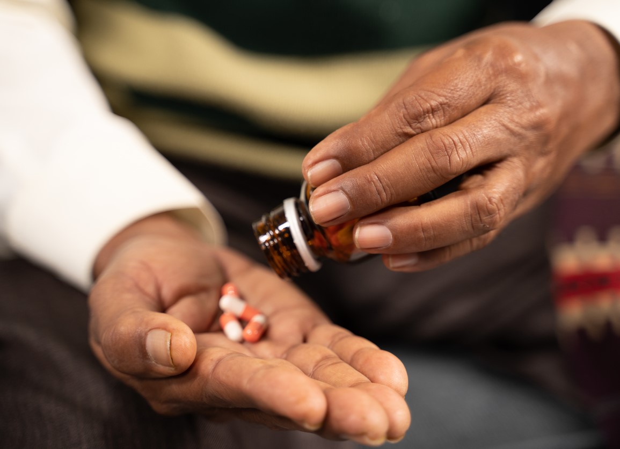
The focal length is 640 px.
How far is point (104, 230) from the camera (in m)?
0.306
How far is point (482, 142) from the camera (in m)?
0.237
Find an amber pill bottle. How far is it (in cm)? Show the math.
Pixel: (312, 238)
Edges: (261, 247), (460, 180)
Apparent span = sqrt((460 - 261)**2 + (247 - 180)**2) = 210 px
True span ~ 8.5 cm
Distance from the camera = focal length * true span / apparent span = 640 * 8.5 / 210 = 25.9 cm
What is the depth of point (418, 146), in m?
0.233
